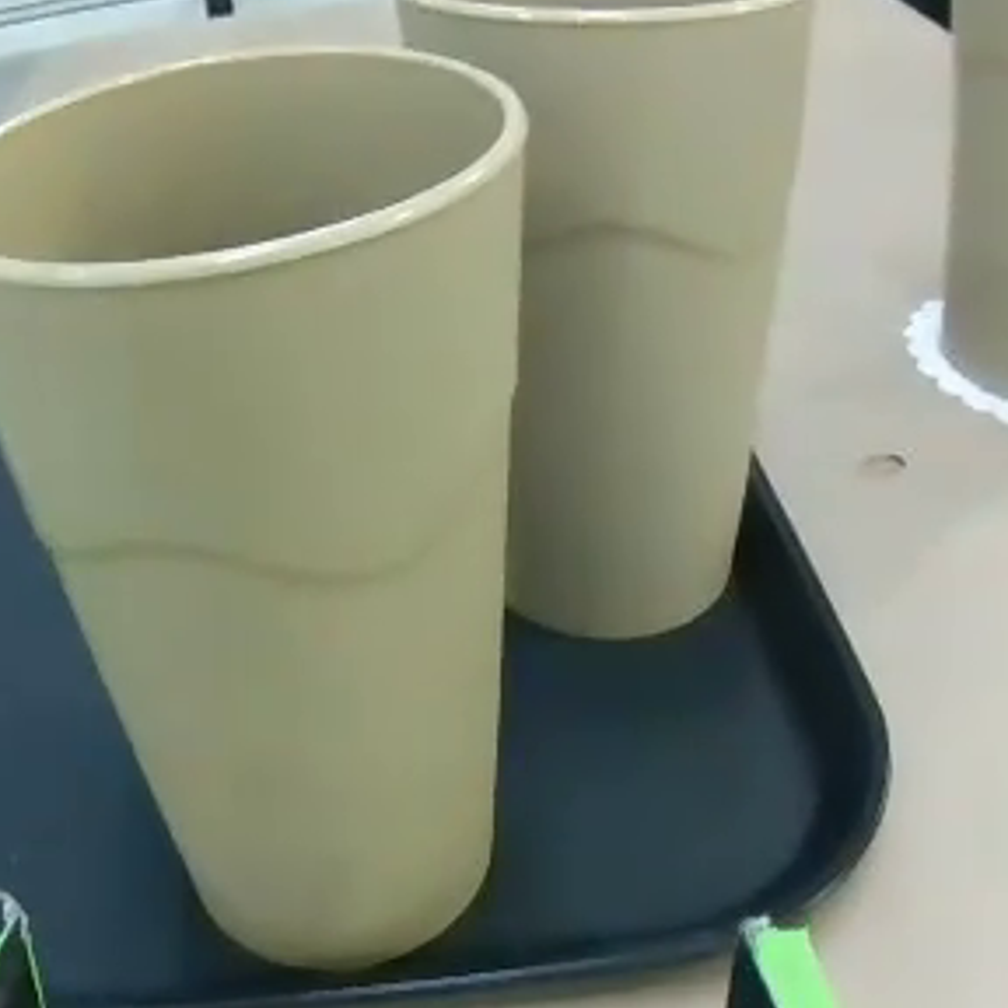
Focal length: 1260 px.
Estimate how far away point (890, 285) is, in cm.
43.8
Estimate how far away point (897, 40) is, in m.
0.667
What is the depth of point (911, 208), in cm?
48.7
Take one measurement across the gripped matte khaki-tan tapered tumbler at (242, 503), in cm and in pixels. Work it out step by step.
Actual size ≈ 7.0 cm
Edges: (24, 494), (503, 515)
Size in the image = sqrt((503 - 24)^2 + (515 - 494)^2) = 479 px
